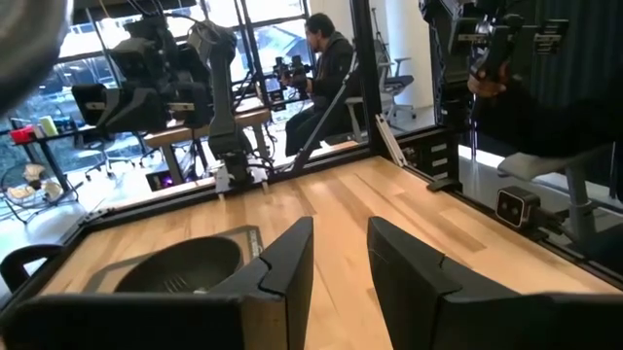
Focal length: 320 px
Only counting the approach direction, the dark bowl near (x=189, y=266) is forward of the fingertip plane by 10.6 in.
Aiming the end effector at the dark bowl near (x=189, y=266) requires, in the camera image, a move down.
